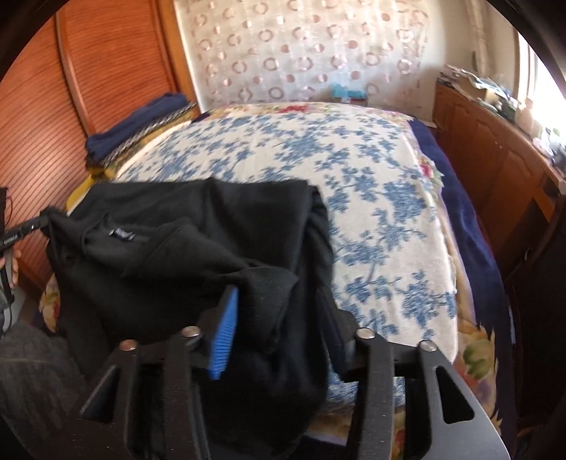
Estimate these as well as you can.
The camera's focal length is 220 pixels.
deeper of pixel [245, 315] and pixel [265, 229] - Pixel [265, 229].
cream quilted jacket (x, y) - Can't see any cream quilted jacket.
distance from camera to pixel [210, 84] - 72.8 inches.
